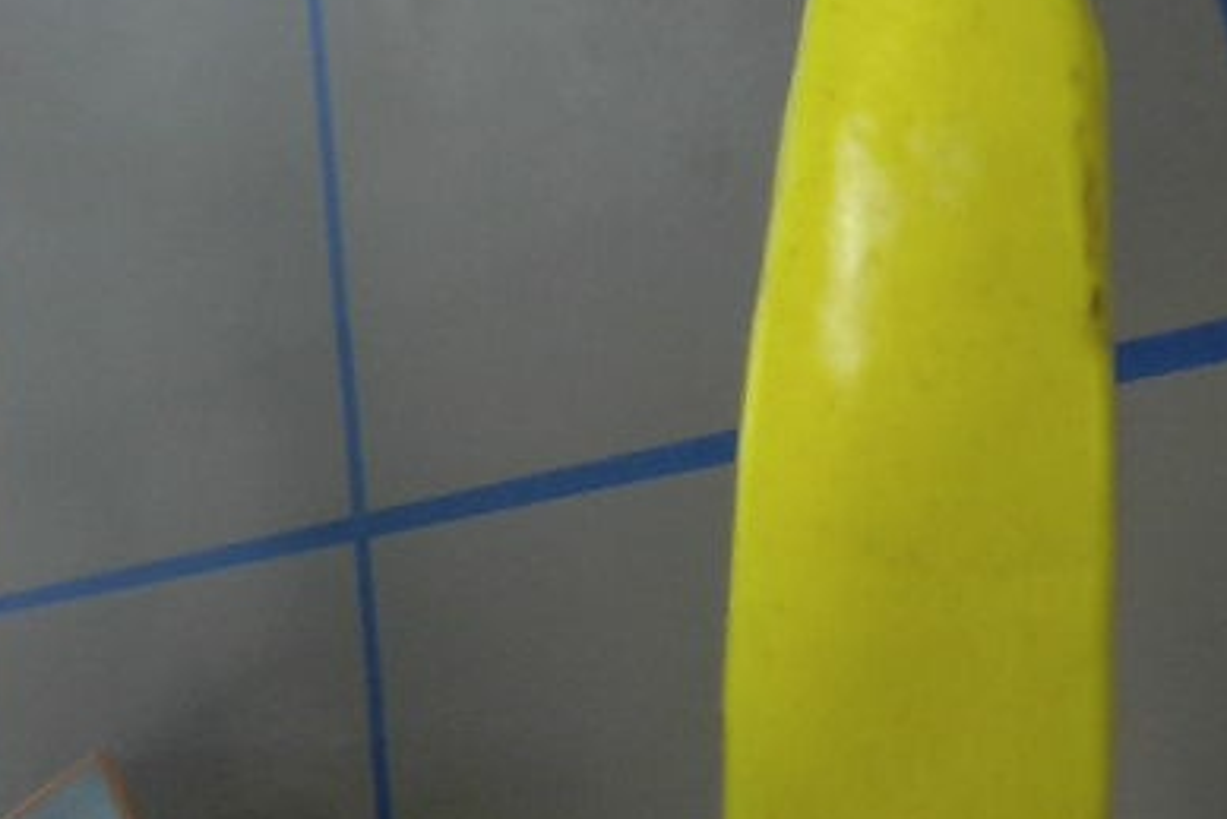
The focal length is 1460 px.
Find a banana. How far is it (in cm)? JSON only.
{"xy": [921, 596], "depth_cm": 10.9}
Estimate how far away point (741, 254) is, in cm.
45.4
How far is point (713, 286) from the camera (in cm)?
46.0
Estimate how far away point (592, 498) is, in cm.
49.1
